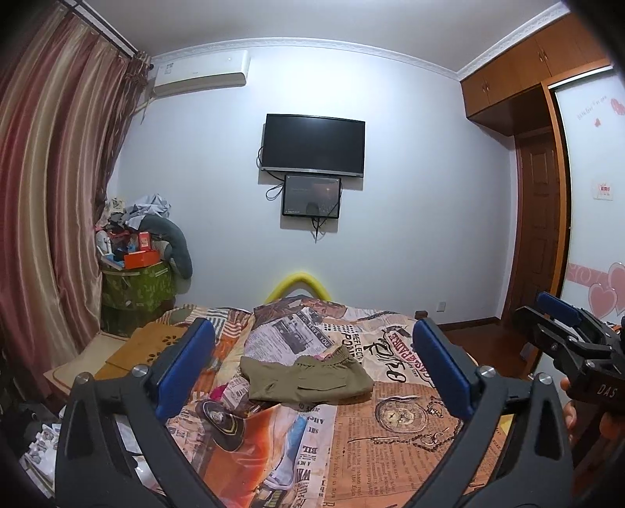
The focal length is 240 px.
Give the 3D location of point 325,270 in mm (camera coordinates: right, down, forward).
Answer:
(82, 141, 1772)

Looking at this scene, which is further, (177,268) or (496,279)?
(496,279)

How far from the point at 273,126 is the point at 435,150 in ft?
4.351

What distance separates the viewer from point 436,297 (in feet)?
6.210

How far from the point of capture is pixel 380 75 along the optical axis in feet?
5.210

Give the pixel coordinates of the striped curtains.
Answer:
[51,195]

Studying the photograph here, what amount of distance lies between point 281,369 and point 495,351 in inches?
75.29

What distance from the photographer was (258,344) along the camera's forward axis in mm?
775

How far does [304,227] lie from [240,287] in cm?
65.5

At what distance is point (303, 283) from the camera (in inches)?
68.74

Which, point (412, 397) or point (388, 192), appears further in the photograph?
point (388, 192)

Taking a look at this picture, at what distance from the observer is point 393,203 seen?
1744 mm

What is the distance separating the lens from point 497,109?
1.307 metres

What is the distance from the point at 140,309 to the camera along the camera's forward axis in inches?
48.29

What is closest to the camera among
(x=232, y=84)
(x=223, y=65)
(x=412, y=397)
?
(x=412, y=397)

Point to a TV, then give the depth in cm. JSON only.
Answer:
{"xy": [313, 145], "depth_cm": 157.3}

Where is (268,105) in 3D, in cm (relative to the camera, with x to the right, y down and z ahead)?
(-35.5, -112.0, 157.0)

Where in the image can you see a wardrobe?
(539, 156)

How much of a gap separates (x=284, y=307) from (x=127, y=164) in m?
1.870

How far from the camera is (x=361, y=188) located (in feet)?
5.609
